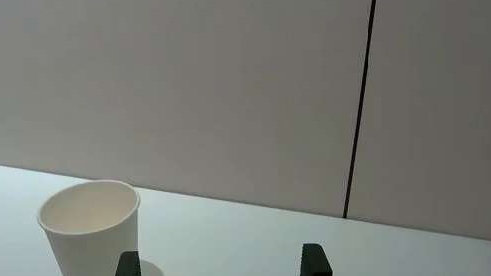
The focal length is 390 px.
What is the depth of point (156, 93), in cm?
52.1
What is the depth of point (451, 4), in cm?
37.6
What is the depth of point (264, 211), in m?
0.532
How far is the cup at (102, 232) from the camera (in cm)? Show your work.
Physical span: about 7.7 cm
Opposite edges: (54, 253), (138, 217)
Span in the image = sqrt((138 - 54)^2 + (253 - 217)^2) = 91 px
Distance from the camera = focal length * physical span / span in the image = 390 * 7.7 / 91 = 33.0 cm
